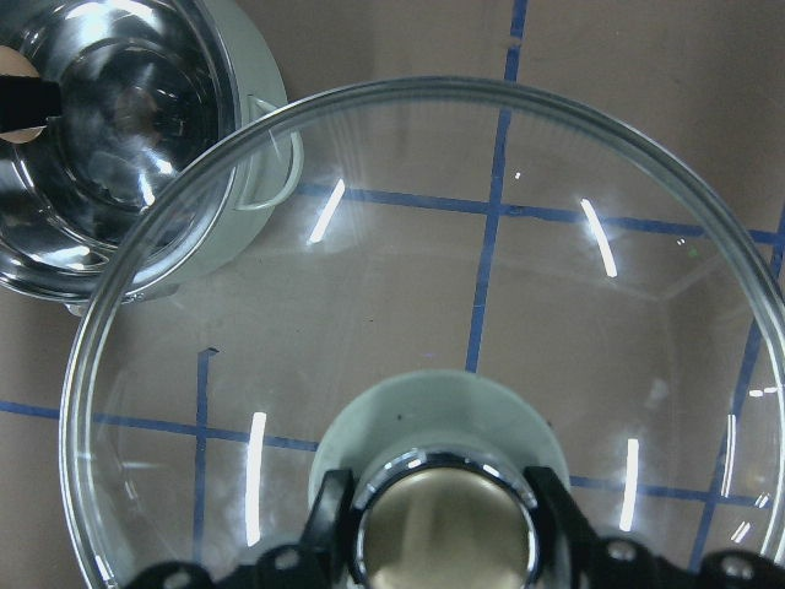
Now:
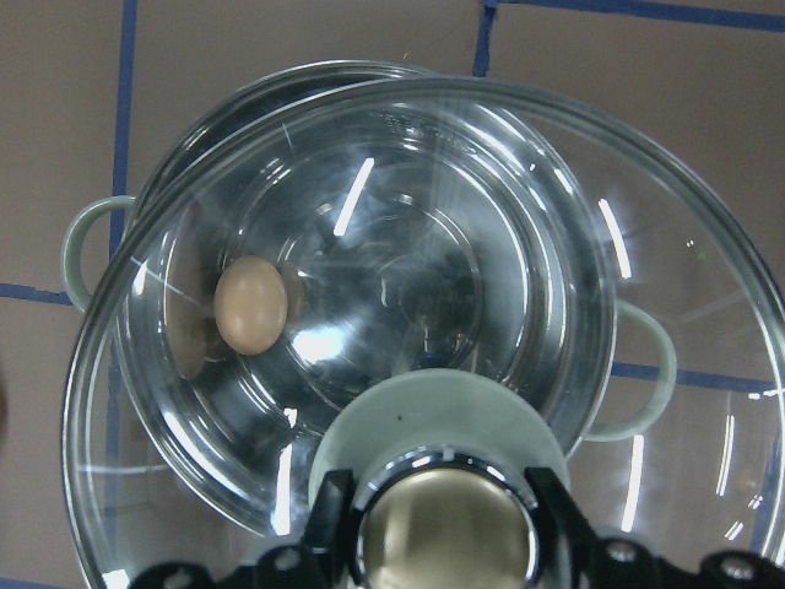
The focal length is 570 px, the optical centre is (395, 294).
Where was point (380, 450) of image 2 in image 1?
moved
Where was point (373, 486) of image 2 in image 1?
moved
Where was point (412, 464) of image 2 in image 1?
moved
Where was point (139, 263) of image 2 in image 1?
out of view
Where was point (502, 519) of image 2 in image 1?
moved
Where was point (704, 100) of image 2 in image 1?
out of view
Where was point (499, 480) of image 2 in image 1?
moved
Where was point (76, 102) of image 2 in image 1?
out of view
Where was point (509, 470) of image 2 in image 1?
moved
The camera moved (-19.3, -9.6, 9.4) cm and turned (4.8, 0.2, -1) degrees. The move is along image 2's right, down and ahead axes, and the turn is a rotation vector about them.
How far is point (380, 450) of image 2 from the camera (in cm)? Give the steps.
In image 1: it moved, so can't triangulate
Estimated depth ≈ 15.1 cm
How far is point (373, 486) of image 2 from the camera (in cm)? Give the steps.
In image 1: it moved, so can't triangulate
Estimated depth ≈ 13.5 cm
